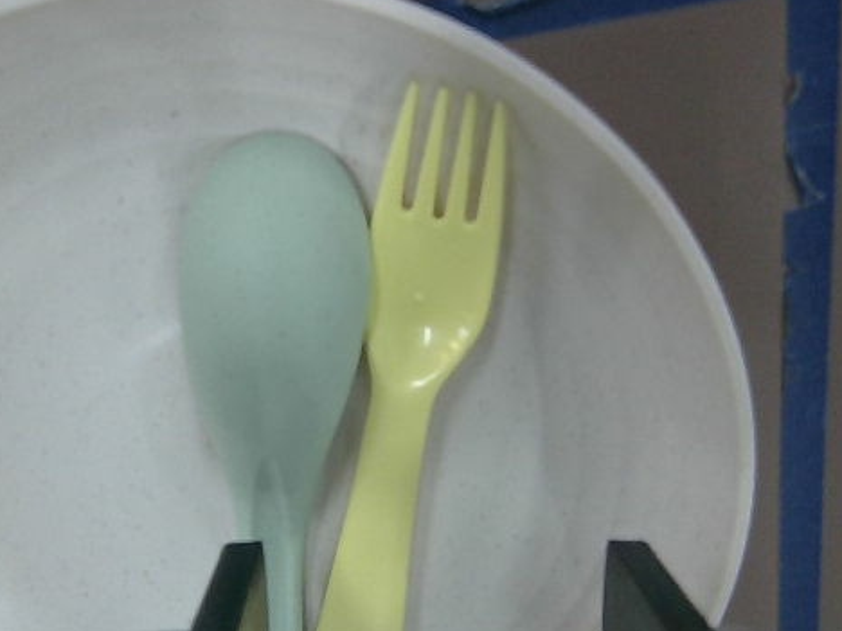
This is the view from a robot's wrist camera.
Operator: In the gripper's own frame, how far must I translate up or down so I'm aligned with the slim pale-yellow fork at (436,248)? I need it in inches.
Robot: 2.4 inches up
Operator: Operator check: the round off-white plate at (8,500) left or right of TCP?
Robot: left
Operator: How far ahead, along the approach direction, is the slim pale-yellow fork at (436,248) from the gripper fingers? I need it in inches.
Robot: 0.4 inches
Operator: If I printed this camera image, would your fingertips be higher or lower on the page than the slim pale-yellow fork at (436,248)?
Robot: lower
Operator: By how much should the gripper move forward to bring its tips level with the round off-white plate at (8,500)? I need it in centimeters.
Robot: 2.5 centimeters
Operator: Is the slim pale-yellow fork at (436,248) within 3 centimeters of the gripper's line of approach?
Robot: no
